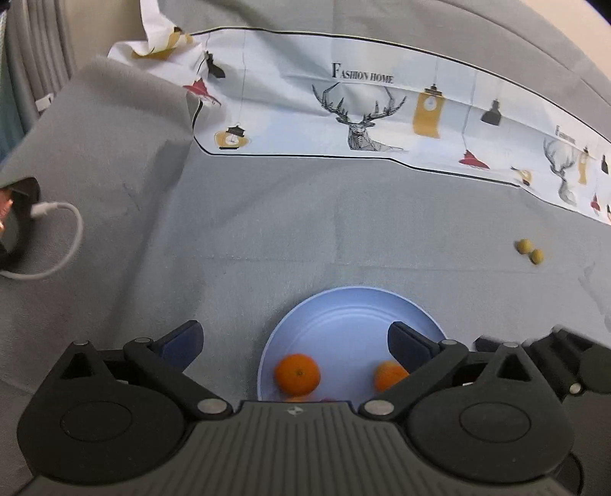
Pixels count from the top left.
small orange position in the image ... (x=297, y=374)
deeper of the surface at (x=170, y=87) and the surface at (x=200, y=106) ... the surface at (x=200, y=106)
nearer item, the surface at (x=292, y=158) vs the blue plate ... the blue plate
printed deer sheet pixel ... (x=363, y=114)
